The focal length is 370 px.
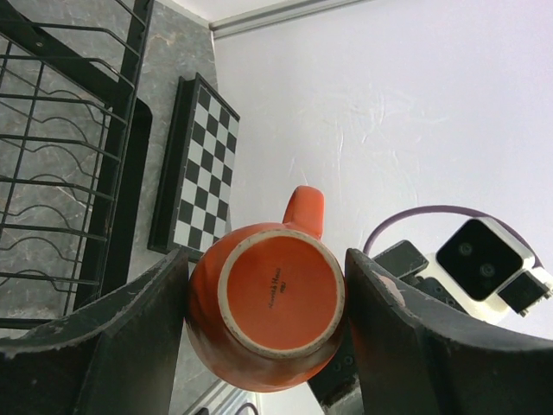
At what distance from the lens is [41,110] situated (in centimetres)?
40.6

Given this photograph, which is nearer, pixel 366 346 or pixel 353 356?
pixel 366 346

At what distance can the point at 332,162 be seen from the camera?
75.2cm

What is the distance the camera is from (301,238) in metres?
0.121

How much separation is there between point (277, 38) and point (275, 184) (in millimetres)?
301

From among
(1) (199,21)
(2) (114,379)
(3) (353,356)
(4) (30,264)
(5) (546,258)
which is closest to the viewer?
(2) (114,379)

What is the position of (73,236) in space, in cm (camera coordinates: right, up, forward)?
(-24.4, -3.5, 44.2)

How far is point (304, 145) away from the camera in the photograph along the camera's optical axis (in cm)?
77.1

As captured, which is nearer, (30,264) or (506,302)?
(506,302)

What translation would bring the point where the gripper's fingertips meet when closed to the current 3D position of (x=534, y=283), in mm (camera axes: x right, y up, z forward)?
(158, -26, 74)

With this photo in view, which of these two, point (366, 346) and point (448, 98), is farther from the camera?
point (448, 98)

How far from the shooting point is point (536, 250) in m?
0.631

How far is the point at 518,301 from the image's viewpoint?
22.8 centimetres

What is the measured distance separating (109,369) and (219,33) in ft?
2.746

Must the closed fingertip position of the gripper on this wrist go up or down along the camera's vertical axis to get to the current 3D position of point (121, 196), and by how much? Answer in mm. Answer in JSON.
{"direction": "up", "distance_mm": 33}

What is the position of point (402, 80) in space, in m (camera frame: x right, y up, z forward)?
(0.229, 0.231, 0.685)

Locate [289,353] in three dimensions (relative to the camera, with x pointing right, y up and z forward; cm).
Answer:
(0.4, -4.3, 11.0)

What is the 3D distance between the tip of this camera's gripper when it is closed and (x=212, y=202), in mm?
545

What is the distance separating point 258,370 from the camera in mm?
115

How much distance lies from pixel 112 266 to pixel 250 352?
0.395 meters

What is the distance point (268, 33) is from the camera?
77.3cm

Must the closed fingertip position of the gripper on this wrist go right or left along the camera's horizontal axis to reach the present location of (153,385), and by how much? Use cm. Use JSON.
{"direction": "left", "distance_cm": 2.9}

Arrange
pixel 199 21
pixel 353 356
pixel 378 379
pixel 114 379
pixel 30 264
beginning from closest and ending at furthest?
1. pixel 114 379
2. pixel 378 379
3. pixel 353 356
4. pixel 30 264
5. pixel 199 21

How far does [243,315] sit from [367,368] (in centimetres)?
4.1

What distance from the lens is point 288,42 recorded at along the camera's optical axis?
759 millimetres

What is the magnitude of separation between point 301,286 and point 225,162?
626 millimetres

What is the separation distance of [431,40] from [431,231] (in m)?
0.341
